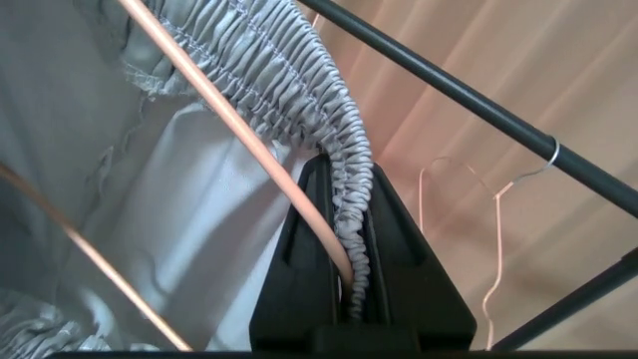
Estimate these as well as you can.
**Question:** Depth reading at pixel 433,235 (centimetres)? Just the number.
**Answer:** 73.9

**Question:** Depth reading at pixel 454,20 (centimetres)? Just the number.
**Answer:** 51.6

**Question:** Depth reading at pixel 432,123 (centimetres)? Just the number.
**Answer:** 61.2

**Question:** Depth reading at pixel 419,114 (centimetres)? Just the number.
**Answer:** 61.1

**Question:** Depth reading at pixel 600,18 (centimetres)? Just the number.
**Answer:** 44.4

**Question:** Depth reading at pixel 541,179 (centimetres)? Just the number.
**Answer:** 58.9

